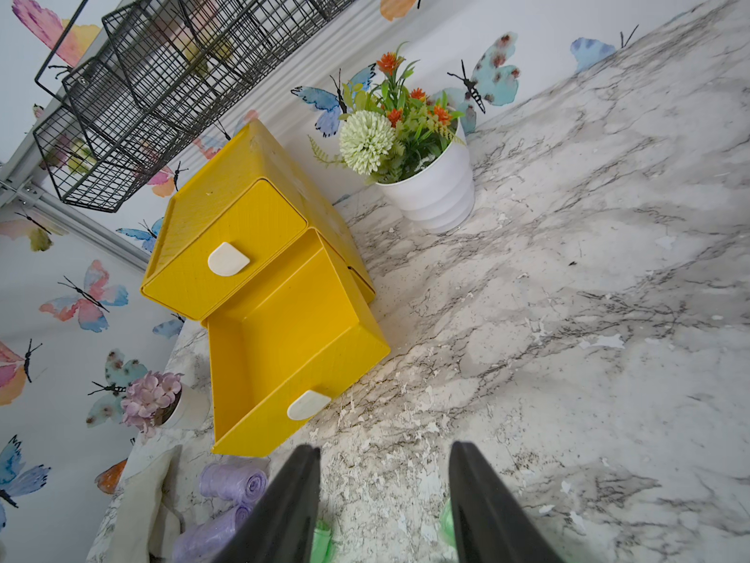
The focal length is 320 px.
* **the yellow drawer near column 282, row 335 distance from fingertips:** 33.2 cm.
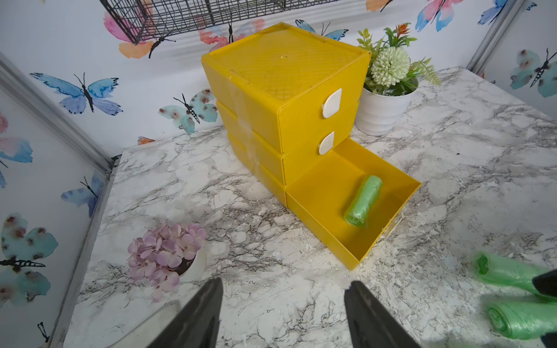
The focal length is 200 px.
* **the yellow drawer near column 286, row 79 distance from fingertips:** 23.8 cm.
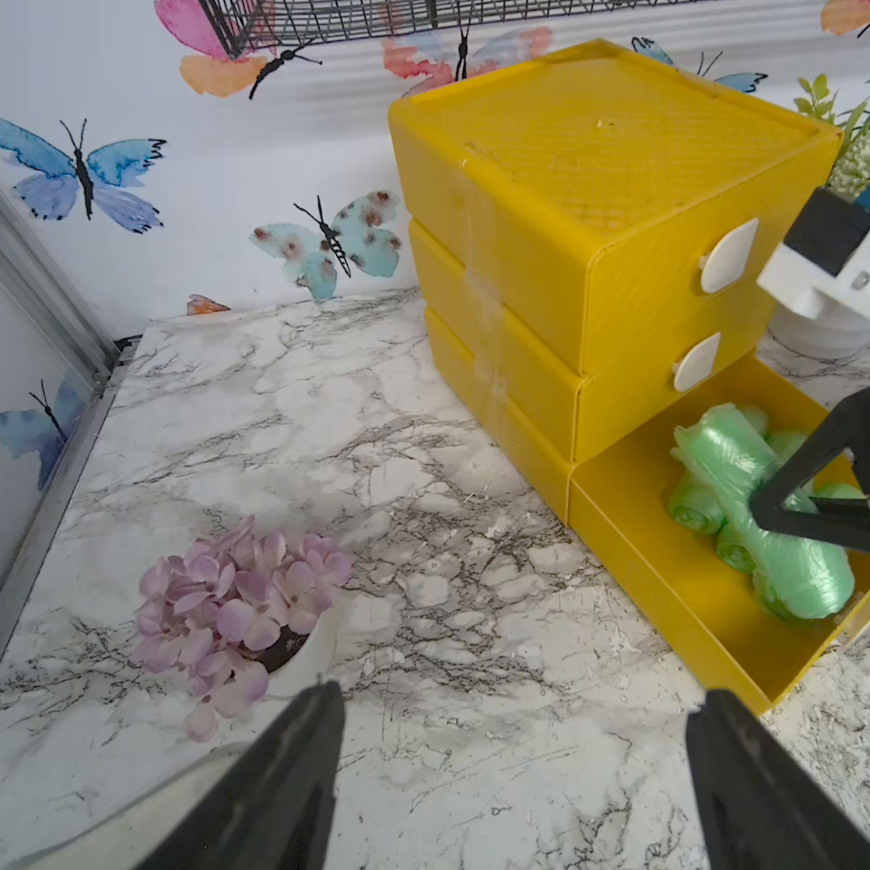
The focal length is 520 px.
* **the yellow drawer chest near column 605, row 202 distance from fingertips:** 21.7 cm.
